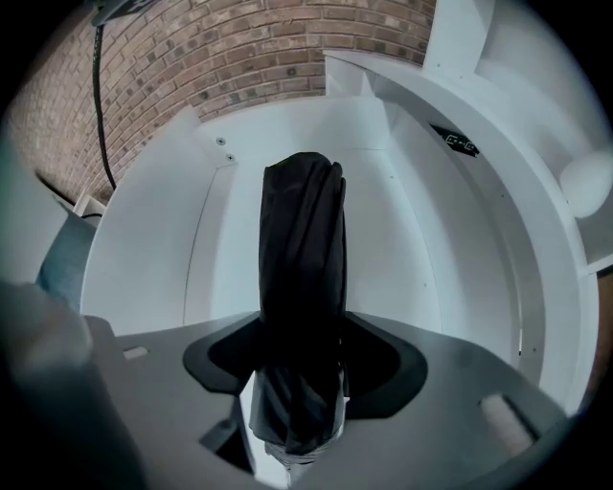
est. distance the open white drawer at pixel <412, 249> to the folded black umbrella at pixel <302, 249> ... 12 cm
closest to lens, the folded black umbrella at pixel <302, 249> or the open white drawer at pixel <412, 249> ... the folded black umbrella
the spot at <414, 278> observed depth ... 13 cm
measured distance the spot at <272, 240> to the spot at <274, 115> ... 17 cm
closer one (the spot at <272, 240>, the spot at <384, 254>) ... the spot at <272, 240>
